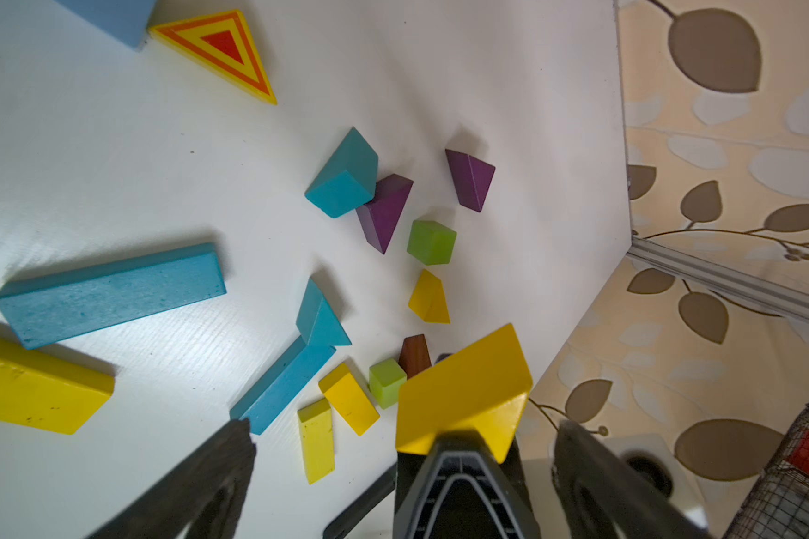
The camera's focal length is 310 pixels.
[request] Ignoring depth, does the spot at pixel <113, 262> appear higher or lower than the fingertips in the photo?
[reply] Higher
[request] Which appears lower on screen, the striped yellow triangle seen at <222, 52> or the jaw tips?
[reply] The jaw tips
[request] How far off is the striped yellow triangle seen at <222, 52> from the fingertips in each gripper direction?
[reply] Left: 8.3 centimetres / up: 10.4 centimetres / forward: 10.6 centimetres
